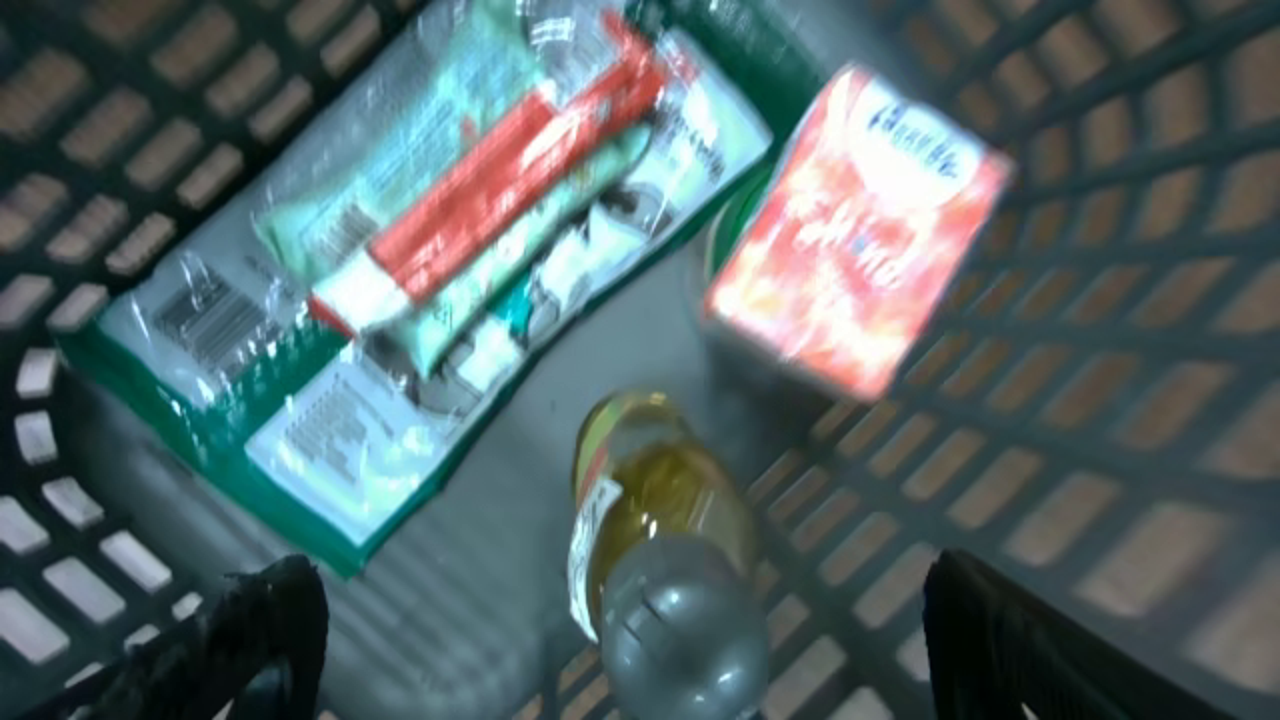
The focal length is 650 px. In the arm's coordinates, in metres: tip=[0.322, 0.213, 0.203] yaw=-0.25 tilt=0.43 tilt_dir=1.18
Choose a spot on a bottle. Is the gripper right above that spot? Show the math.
Bottle: pixel (665, 607)
Going straight down, the gripper lands at: (623, 511)
Error right in the picture ≈ 0.007 m
Error up in the picture ≈ -0.012 m
Picture right, in the arm's axes = (cos(yaw), sin(yaw)) = (cos(-0.25), sin(-0.25)) = (0.969, -0.247)
Picture up, in the arm's axes = (-sin(yaw), cos(yaw)) = (0.247, 0.969)
Move = error right × picture right + error up × picture up = 0.007 × (0.969, -0.247) + (-0.012) × (0.247, 0.969) = (0.004, -0.013) m
Target = tip + move = (0.322, 0.213) + (0.004, -0.013) = (0.326, 0.200) m
Length of the move = √(0.004² + (-0.013)²) = 0.014 m
Lined up (within 0.02 m)? 0.014 < 0.02, so yes
